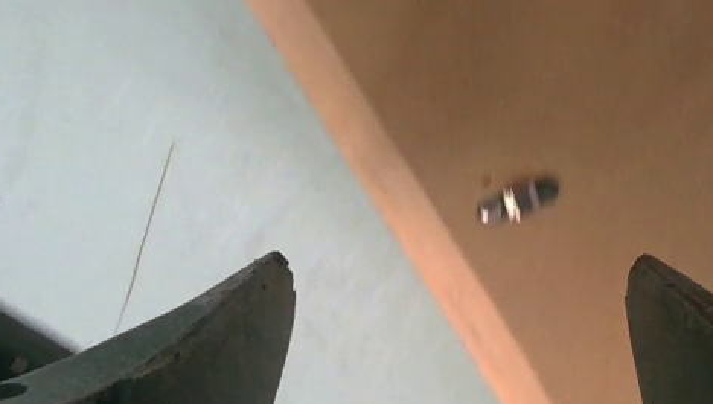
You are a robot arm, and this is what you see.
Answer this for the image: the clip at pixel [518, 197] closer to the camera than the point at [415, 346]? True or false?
True
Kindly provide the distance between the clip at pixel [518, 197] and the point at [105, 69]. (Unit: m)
Approximately 0.118 m.
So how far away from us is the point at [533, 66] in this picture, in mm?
Roughly 167 mm from the viewpoint.
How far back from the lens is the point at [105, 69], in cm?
Looks like 19.0 cm.
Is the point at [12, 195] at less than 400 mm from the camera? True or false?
True
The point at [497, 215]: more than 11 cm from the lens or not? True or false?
True
